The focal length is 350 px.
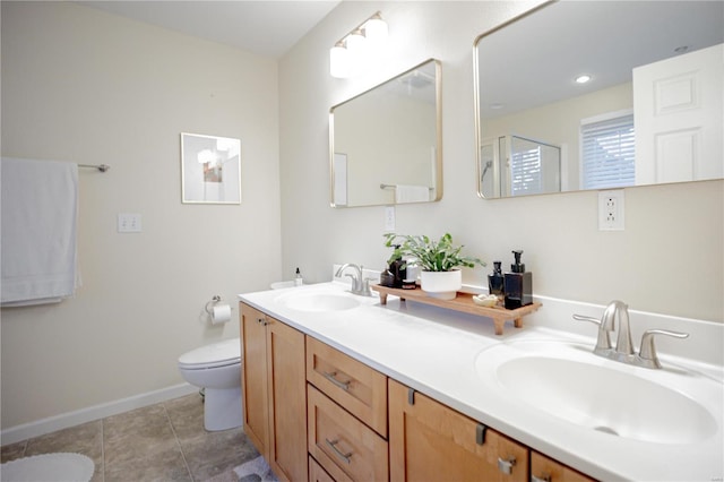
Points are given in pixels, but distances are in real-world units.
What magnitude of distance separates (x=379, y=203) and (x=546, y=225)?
845mm

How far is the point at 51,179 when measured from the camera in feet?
6.22

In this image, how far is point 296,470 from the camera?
1.29m

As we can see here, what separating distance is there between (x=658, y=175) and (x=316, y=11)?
6.53 feet

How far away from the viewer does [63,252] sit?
1.92m

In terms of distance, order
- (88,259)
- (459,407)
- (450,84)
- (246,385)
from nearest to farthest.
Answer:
(459,407) < (450,84) < (246,385) < (88,259)

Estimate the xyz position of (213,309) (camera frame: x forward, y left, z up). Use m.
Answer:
(2.44, 1.03, -0.47)

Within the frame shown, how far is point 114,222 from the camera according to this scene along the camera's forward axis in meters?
2.15

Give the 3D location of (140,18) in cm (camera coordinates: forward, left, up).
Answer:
(216, 136, 137)

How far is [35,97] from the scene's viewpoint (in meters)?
1.91

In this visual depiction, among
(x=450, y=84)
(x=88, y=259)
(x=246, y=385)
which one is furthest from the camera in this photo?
(x=88, y=259)

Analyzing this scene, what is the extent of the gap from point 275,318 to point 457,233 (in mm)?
807

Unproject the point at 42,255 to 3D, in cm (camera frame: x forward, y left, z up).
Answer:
(188, 171, -8)

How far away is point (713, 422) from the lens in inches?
24.8

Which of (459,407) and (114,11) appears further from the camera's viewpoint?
(114,11)

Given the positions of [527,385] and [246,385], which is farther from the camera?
[246,385]

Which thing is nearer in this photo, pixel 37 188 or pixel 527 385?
pixel 527 385

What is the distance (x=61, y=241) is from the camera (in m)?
1.92

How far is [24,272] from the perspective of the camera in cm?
184

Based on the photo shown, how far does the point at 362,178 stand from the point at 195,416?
1.74m

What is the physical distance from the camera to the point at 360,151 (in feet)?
6.34

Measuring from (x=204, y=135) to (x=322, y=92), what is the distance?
0.90 m

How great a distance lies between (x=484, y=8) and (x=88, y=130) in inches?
86.6
